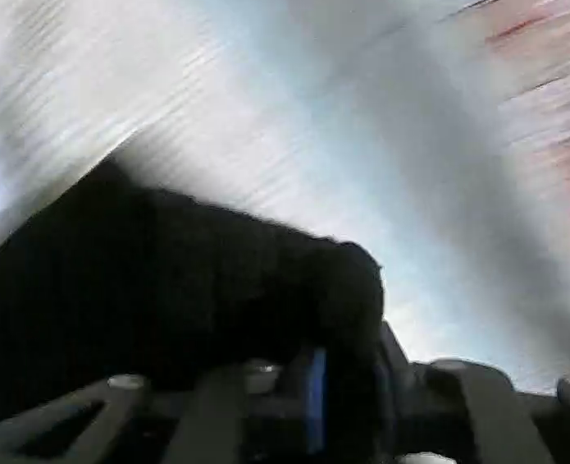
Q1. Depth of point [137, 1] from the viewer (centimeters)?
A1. 40.7 cm from the camera.

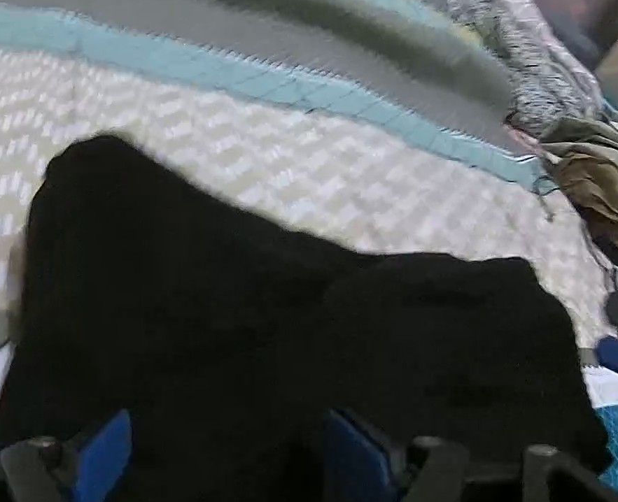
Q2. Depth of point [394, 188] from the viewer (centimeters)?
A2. 45.6 cm from the camera.

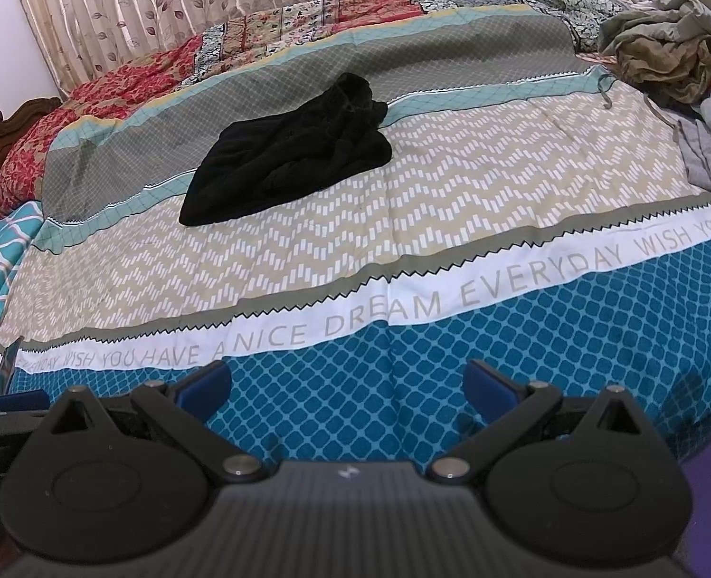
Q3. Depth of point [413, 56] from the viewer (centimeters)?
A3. 56.0 cm from the camera.

